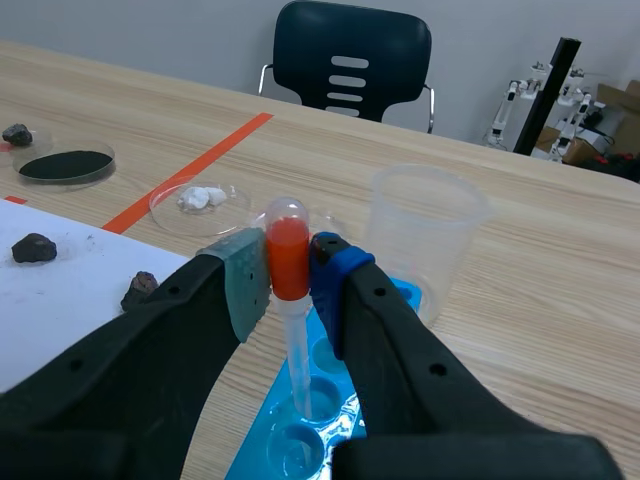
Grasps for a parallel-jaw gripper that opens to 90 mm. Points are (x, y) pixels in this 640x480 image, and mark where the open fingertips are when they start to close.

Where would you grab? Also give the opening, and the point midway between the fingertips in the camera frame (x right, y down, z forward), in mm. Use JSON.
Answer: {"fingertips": [[9, 252], [66, 253]], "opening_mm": 39, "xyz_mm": [-218, 12, 293]}

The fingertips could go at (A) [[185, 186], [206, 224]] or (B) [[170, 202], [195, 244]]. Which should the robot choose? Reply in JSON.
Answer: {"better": "A", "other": "misses"}

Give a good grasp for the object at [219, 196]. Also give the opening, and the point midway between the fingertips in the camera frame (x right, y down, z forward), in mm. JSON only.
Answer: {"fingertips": [[179, 187], [217, 220]], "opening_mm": 68, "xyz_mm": [-122, -33, 370]}

